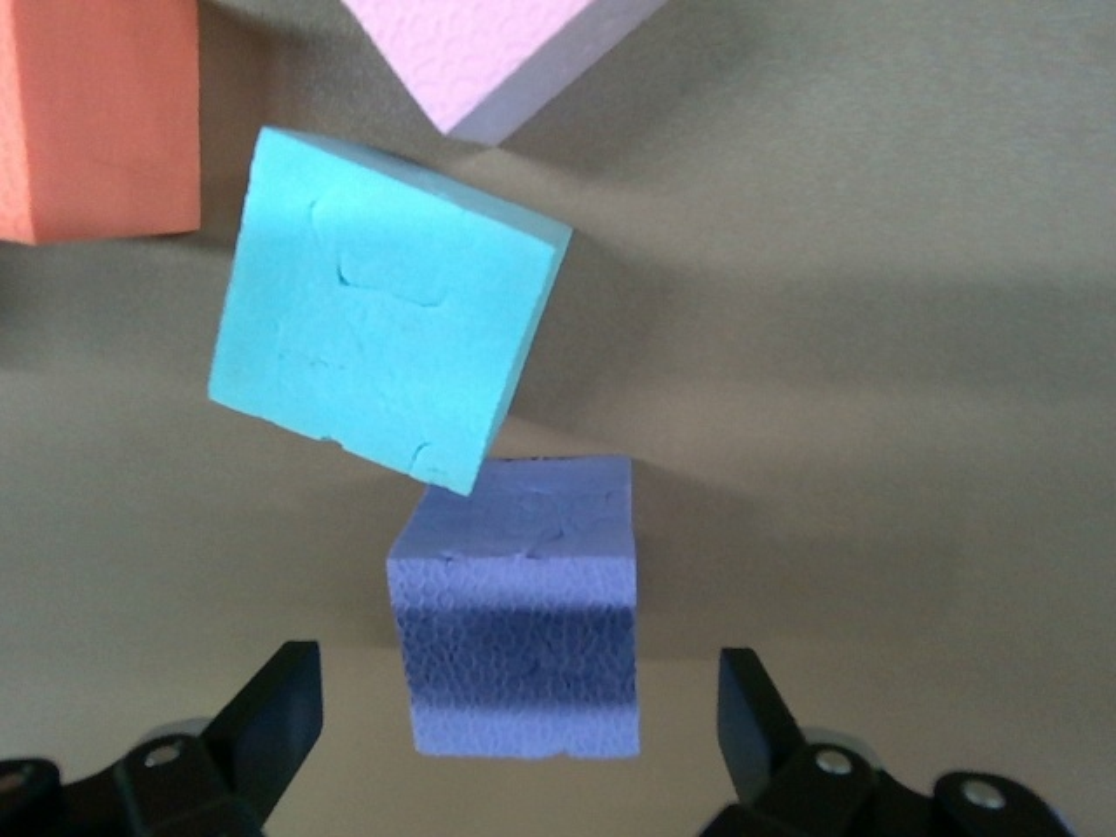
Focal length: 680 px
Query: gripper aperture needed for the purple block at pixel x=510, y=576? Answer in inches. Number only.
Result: 2.2
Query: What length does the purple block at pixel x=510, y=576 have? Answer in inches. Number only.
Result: 3.2
